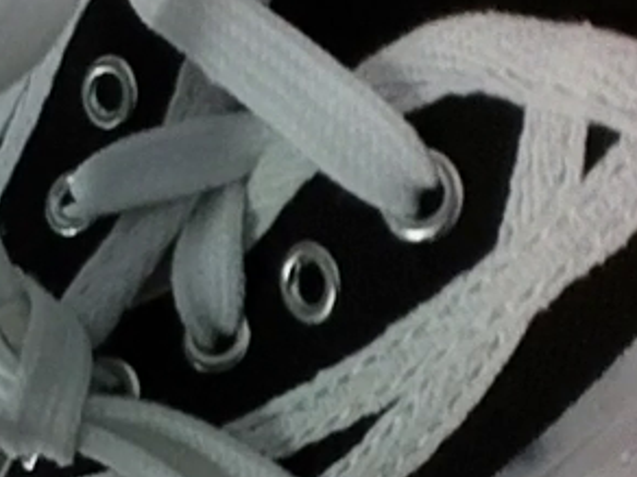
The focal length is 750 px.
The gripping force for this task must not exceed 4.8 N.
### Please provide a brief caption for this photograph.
White laces on a black shoe

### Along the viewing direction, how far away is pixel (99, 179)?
Seen from the camera, pixel (99, 179) lies at a depth of 0.082 m.

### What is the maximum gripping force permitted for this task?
The maximum permitted gripping force is 4.8 N.

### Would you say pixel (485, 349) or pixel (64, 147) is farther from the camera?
Between pixel (485, 349) and pixel (64, 147), the greater distance from the camera belongs to pixel (64, 147).

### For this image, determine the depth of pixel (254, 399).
Along the camera's viewing axis, pixel (254, 399) is 0.079 m out.

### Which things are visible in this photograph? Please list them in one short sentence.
The photograph shows a black shoe, white shoelaces and metal eyelets.

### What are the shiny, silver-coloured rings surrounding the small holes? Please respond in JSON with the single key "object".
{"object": "eyelets"}

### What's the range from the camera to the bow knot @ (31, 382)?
The estimated depth of the bow knot @ (31, 382) from the camera is 0.074 m.

